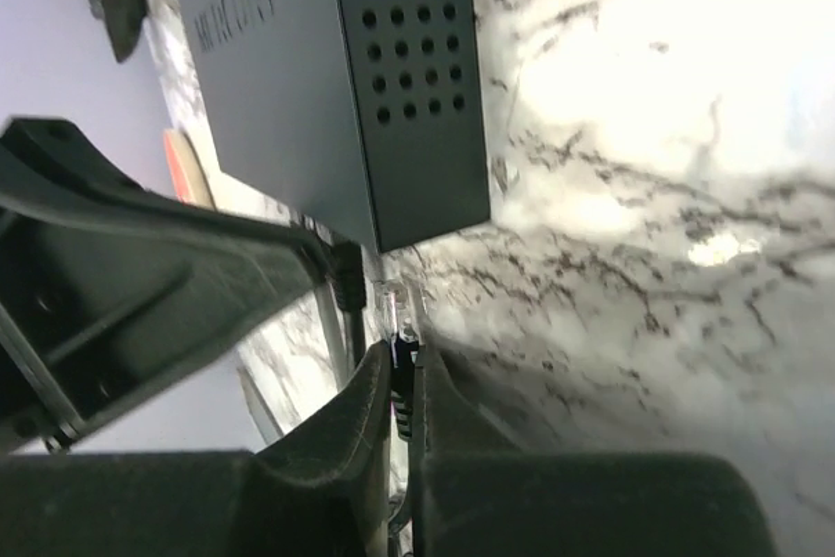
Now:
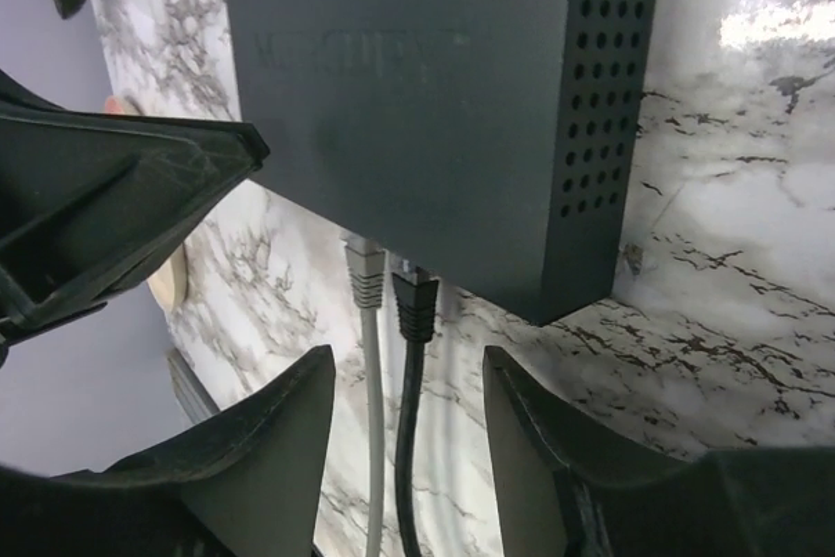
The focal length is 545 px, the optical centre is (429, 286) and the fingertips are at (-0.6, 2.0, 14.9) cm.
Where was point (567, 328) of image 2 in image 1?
[467, 271]
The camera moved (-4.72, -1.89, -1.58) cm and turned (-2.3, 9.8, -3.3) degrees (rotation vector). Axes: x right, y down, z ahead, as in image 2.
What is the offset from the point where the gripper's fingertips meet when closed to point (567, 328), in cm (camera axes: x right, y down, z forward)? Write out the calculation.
In image 1: (467, 271)
Lens distortion: small
Without the rotation = (467, 271) rotated by (2.3, -9.8, 3.3) degrees = (375, 248)
Parallax in x = 375 - 567 = -192 px
Pixels from centre = 375 - 429 = -54 px
Depth = (focal length × move right - pixels from centre × move ahead) / parallax = (545 × (-4.72) - (-54) × (-1.58)) / (-192) = (-2572.4 - 85.32) / (-192) = -2657.72 / (-192) = 13.8 cm
Right of the camera = (x - centre x) × depth / focal length = (567 - 429) × 13.8 / 545 = 3.5 cm
Down from the camera = (y - centre y) × depth / focal length = (328 - 286) × 13.8 / 545 = 1.1 cm
From the fingertips = (right, down, depth) - fingertips = (3.5, 1.1, 13.8) - (-0.6, 2.0, 14.9) = (4.1, -0.9, -1.1) cm
Between the fingers? maybe
